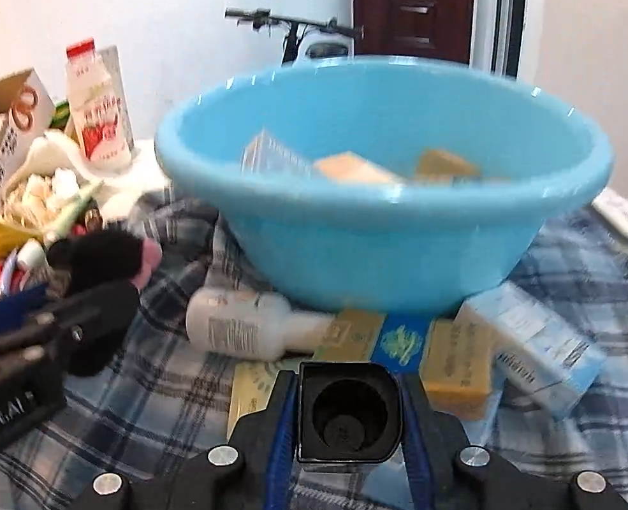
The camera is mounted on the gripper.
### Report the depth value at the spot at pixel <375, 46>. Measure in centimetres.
350.4 cm

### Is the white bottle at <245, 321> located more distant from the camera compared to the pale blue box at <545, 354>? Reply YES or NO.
YES

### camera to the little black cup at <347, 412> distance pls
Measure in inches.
4.4 in

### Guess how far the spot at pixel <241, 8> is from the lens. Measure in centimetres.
150.9 cm

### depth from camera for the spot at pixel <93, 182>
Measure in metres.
0.422 m

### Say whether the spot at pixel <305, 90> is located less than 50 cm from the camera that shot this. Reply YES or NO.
YES

